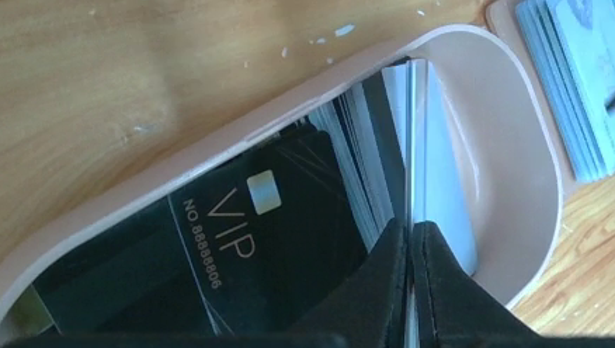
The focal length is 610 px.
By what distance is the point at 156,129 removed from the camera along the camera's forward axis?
19.4cm

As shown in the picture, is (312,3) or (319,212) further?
(312,3)

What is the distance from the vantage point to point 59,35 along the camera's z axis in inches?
7.10

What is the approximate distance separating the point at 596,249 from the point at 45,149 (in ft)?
0.848

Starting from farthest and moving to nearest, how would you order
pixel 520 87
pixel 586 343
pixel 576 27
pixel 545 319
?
pixel 545 319 > pixel 576 27 > pixel 520 87 > pixel 586 343

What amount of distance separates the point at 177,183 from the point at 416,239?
0.198ft

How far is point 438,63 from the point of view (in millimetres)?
227

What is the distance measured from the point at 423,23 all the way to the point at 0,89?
0.148m

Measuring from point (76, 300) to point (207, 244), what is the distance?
3.3 cm

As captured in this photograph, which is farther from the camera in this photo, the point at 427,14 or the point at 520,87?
the point at 427,14

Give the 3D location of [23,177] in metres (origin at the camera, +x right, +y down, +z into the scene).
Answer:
(-0.074, 0.001, 0.178)

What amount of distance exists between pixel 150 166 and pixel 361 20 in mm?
93

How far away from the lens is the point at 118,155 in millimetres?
189

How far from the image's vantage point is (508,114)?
0.224m

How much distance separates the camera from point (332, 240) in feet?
0.627

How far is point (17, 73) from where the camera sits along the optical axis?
0.578ft

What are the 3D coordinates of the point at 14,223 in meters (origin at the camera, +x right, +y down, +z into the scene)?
(-0.076, 0.013, 0.177)

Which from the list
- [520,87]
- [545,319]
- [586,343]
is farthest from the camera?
[545,319]

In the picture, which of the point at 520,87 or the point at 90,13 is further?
the point at 520,87

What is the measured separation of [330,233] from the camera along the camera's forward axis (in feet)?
0.628

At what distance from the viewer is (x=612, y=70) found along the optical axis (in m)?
0.280

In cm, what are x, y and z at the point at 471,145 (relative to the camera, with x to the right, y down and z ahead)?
(6.8, -1.2, 24.5)
